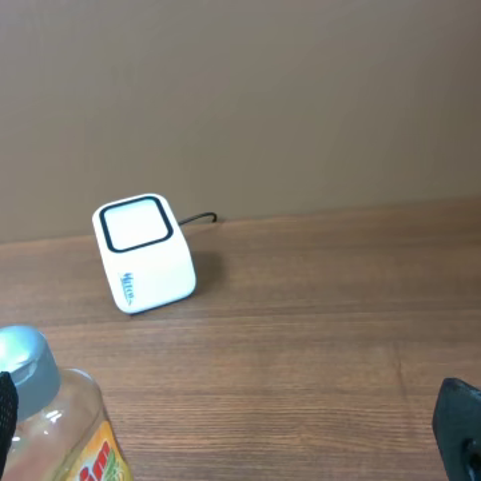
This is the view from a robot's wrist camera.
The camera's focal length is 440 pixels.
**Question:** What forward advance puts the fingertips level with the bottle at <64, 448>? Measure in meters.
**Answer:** Around 0.048 meters to go.

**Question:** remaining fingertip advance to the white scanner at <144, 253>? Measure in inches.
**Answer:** Around 13.1 inches forward.

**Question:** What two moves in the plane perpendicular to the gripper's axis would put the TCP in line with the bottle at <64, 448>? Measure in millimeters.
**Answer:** In the tool frame, pointing the fingers straight at the bottle at <64, 448> calls for a shift of 63 millimeters to the left and 74 millimeters down.

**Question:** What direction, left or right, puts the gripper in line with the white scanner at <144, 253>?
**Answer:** For the white scanner at <144, 253>, it's left.

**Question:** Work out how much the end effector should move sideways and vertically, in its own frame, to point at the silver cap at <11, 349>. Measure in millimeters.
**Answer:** In the tool frame, pointing the fingers straight at the silver cap at <11, 349> calls for a shift of 80 millimeters to the left and 33 millimeters down.

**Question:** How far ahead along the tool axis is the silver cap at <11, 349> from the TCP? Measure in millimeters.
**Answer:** Estimated 56 millimeters.

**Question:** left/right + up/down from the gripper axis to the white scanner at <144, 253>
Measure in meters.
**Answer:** Go 0.086 meters to the left and 0.129 meters down.

